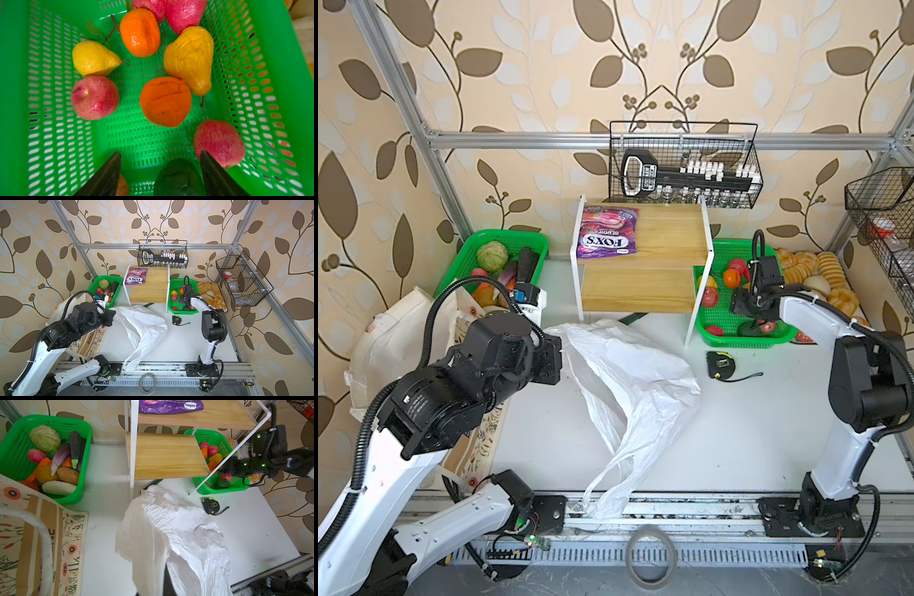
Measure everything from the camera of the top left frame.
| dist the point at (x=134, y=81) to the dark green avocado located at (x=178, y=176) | 5.6 inches |
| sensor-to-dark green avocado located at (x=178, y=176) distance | 4.7 inches |
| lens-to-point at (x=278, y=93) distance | 3.7 inches |
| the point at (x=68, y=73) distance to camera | 6.2 inches |
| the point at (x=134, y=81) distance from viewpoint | 7.5 inches |
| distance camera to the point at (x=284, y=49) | 3.5 inches |
